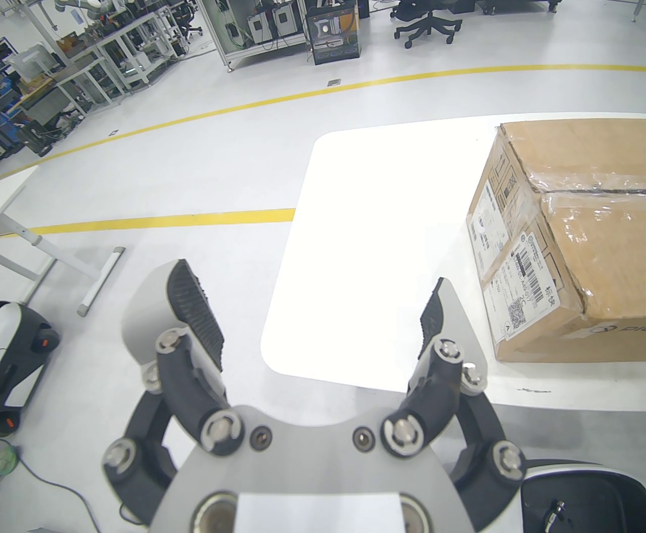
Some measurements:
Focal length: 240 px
Query: How far into the scene is the spot at pixel <529, 80>, counting from the camera (m)? Just the number.
Result: 1.57
Query: Give me the depth of the spot at pixel <352, 69>. In m, please. Just the number.
Result: 2.22
Query: How much is the distance from the spot at pixel <162, 194> to the spot at pixel <87, 99> (m)? Just the number.
Result: 3.65
